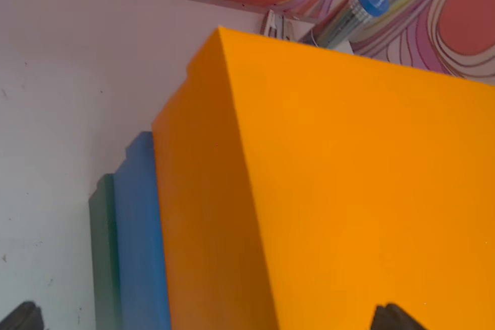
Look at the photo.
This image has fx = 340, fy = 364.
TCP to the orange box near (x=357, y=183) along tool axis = 3.4 inches
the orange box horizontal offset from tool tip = 3.2 inches to the right
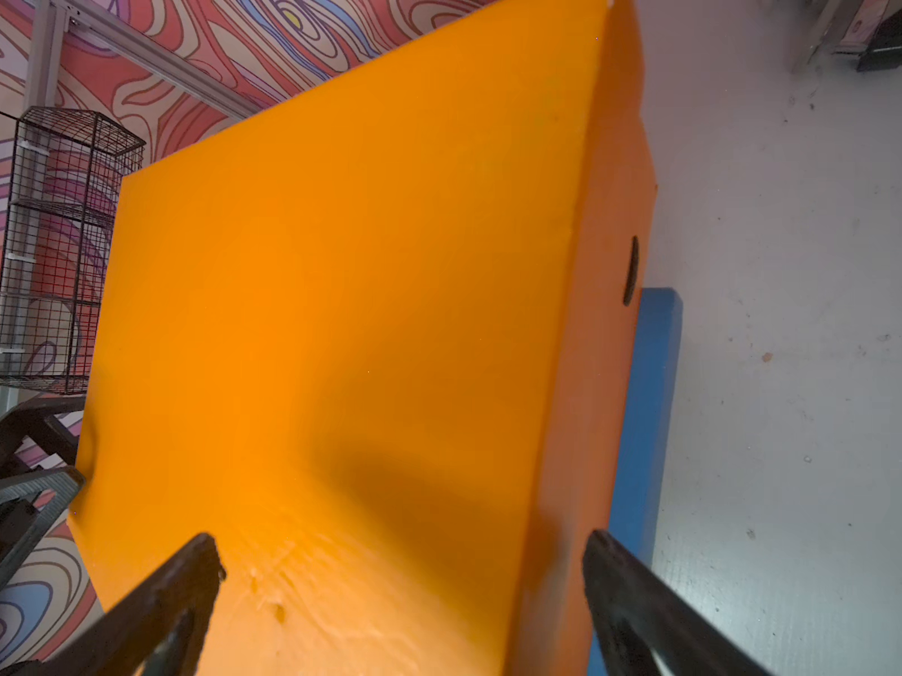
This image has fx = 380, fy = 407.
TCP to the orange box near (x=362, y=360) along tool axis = 1.5 inches
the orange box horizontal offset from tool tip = 0.5 inches to the left
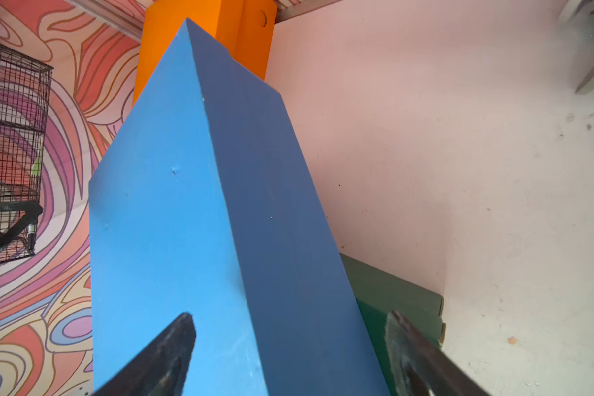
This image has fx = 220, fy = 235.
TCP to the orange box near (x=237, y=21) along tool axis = 15.7 inches
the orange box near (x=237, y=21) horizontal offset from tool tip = 3.9 inches to the left
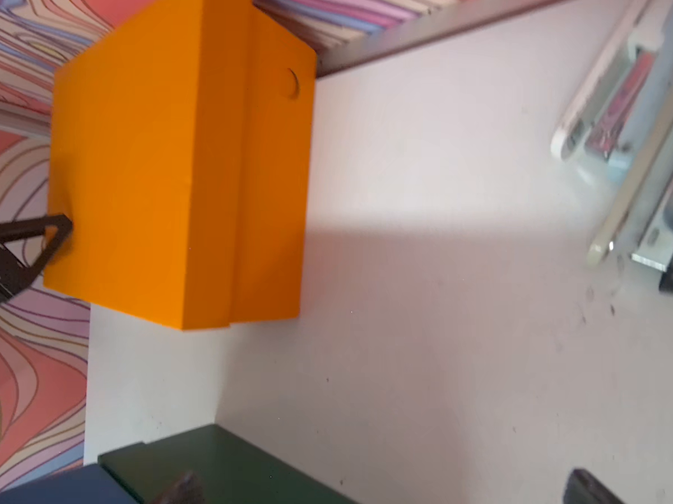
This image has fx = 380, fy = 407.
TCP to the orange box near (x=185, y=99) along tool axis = 9.9 inches
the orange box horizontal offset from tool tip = 6.2 inches to the left
